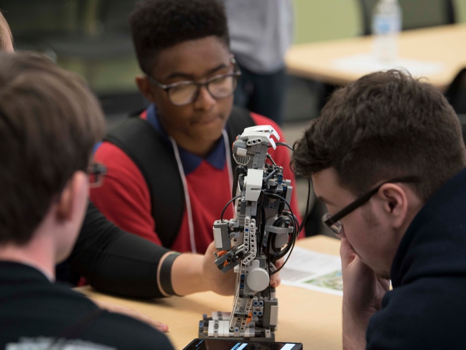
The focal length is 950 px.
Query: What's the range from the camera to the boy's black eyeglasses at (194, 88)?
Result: 150 centimetres.
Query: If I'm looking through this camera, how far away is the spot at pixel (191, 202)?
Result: 153 centimetres.
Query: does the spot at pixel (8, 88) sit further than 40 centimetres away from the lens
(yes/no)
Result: Yes.
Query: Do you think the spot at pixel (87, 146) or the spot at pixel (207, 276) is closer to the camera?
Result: The spot at pixel (87, 146).
